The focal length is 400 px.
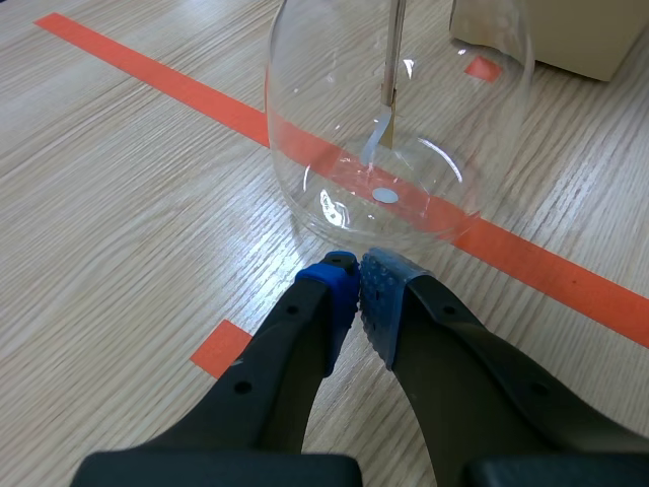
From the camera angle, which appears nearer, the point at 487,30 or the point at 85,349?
the point at 85,349

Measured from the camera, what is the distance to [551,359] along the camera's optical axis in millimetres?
139

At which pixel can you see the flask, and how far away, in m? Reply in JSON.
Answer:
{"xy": [397, 143], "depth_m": 0.204}

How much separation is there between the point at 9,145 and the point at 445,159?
0.25m

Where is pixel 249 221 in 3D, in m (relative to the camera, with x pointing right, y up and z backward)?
(-0.036, 0.014, -0.184)

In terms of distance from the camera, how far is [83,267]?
17.7cm

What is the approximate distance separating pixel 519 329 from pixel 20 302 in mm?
204

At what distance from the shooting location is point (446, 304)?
9.3 centimetres

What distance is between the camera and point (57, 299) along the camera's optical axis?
0.555 feet

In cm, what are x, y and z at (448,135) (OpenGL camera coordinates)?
(6.2, 6.0, -20.6)

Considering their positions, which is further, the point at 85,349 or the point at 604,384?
the point at 85,349

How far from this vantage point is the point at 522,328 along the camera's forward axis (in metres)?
0.15

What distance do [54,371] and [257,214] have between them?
102 millimetres

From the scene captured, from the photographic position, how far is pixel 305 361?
8.7 centimetres

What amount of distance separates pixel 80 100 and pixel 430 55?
0.729 ft

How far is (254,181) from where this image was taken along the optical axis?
198 mm

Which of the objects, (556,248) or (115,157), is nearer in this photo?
(556,248)

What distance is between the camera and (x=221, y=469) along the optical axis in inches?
1.76
